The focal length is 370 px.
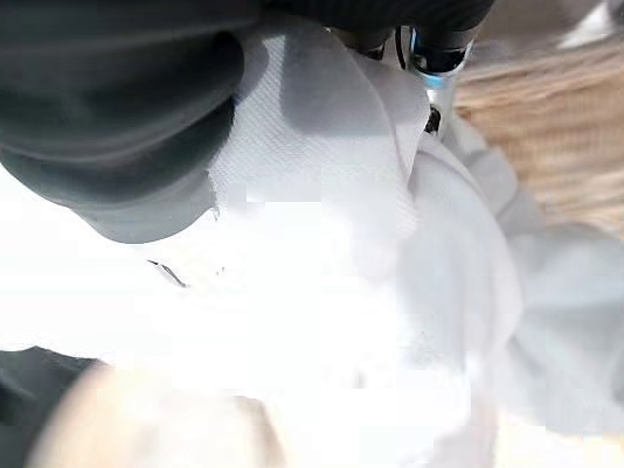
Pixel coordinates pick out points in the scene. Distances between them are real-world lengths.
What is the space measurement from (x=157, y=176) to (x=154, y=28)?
0.100ft

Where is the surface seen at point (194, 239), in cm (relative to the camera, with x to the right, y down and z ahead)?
(-3.2, 0.2, 10.1)

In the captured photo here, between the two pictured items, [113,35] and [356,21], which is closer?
[113,35]

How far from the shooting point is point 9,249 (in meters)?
0.131

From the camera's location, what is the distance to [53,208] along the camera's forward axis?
0.120 metres

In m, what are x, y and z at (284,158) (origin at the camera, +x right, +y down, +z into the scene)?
(-0.006, -0.016, 0.077)

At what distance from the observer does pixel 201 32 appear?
0.191ft

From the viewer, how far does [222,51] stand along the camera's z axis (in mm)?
69

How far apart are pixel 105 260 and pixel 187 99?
3.40 inches

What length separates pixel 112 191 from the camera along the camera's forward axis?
75 millimetres

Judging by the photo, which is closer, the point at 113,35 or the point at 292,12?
the point at 113,35

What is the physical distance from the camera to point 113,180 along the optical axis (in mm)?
74

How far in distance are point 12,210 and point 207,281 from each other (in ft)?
0.230

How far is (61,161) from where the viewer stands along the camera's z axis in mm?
67

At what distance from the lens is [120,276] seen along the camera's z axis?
131 millimetres

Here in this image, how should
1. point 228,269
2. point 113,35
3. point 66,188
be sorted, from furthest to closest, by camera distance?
point 228,269, point 66,188, point 113,35
